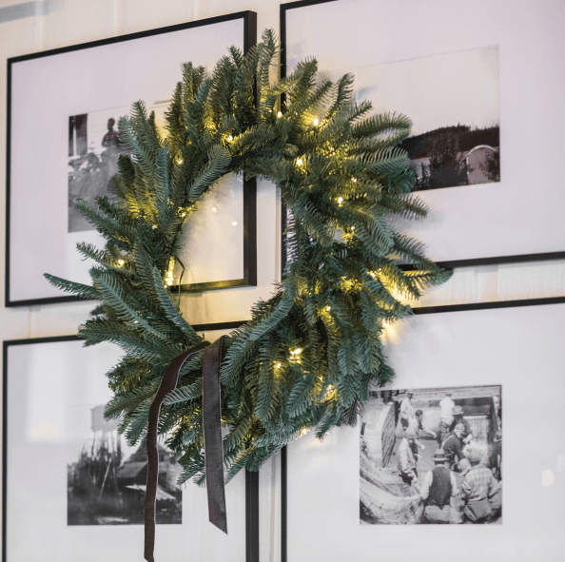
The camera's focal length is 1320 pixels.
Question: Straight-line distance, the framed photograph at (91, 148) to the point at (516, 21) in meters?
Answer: roughly 0.67 m

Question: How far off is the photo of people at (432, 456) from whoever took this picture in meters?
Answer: roughly 1.77 m

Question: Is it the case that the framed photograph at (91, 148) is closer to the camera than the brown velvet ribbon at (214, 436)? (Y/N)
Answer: N

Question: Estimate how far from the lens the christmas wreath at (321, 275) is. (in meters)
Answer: roughly 1.76 m

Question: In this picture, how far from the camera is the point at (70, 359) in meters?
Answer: roughly 1.99 m

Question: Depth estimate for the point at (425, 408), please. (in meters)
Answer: roughly 1.78 m

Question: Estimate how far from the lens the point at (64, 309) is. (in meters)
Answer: roughly 2.02 m

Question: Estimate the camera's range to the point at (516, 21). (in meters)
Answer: roughly 1.78 m

